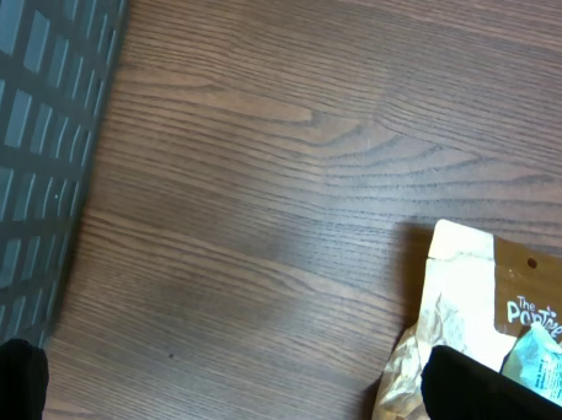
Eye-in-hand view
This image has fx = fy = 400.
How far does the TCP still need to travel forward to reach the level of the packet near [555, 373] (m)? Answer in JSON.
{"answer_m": 0.102}
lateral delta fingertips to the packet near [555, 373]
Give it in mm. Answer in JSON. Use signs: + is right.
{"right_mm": 195}
